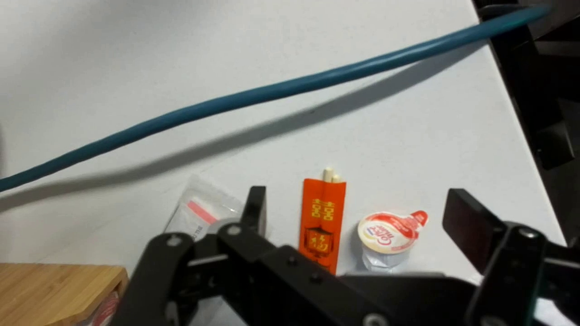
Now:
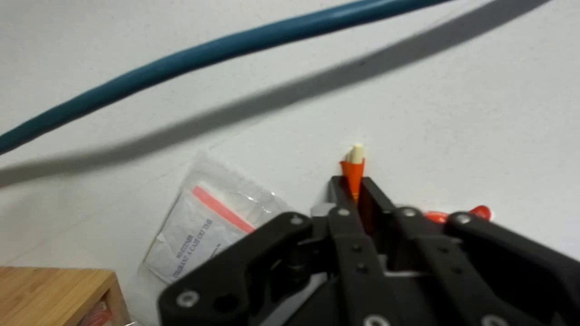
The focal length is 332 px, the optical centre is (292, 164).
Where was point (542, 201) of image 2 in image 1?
hidden
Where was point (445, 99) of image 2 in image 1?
[373, 139]
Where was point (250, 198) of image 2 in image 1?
[232, 210]
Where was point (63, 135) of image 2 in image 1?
[88, 160]
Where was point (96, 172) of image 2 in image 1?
[113, 189]
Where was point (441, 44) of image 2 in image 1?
[367, 100]
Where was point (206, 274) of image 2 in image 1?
on the gripper
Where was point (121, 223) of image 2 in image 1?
[131, 229]
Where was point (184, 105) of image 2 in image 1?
[181, 139]
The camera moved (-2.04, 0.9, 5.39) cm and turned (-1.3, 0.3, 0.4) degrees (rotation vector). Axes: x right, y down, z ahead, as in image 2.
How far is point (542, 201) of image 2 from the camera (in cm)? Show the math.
In image 1: hidden, so can't triangulate
Estimated depth ~ 16.1 cm
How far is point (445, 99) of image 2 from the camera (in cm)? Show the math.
In image 1: (373, 139)
Lens distortion: small
Corrected for the turn = (373, 139) rotated by (1.3, -0.3, -0.4) degrees = (371, 131)
Parallax in x = 371 - 445 = -74 px
Pixels from centre = 371 - 292 = 79 px
Depth = (focal length * move right - pixels from centre * move ahead) / parallax = (332 * (-2.04) - 79 * 5.39) / (-74) = (-677.28 - 425.81) / (-74) = -1103.09 / (-74) = 14.9 cm
